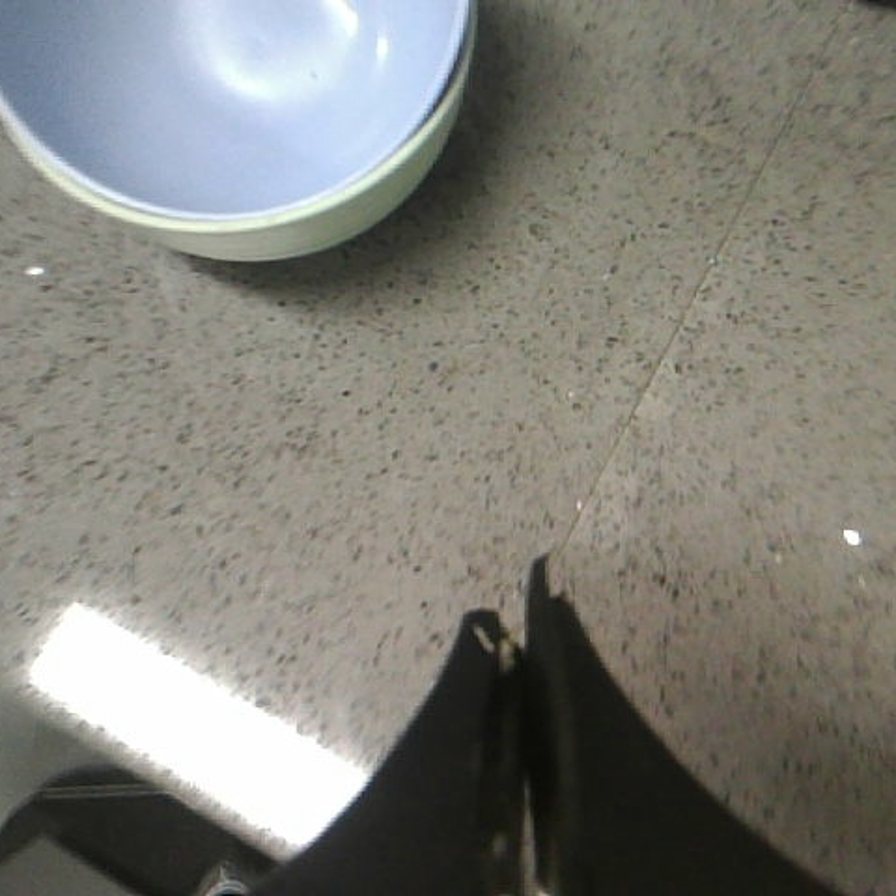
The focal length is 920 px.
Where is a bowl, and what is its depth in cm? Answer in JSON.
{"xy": [241, 129], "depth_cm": 29.3}
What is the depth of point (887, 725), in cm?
24.9
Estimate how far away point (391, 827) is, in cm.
6.9
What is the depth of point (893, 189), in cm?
30.0
